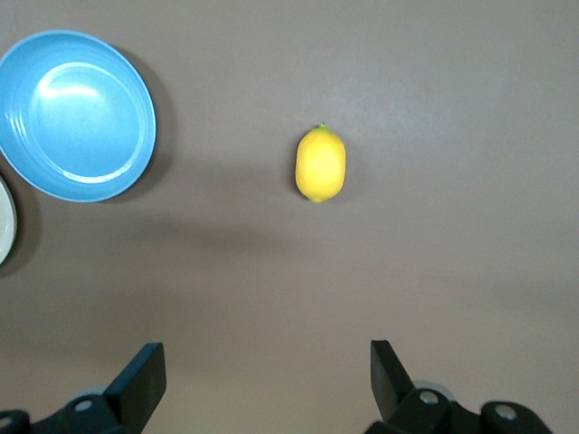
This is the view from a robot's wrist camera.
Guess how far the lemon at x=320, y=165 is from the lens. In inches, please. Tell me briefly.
The estimated depth of the lemon at x=320, y=165 from the camera is 15.4in.

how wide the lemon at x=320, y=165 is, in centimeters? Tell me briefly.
Width-wise, the lemon at x=320, y=165 comes in at 5.8cm.

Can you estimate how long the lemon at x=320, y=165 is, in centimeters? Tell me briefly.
The estimated length of the lemon at x=320, y=165 is 9.1cm.

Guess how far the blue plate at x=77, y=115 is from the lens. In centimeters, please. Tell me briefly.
From the viewpoint of this photo, the blue plate at x=77, y=115 is 43.3cm away.

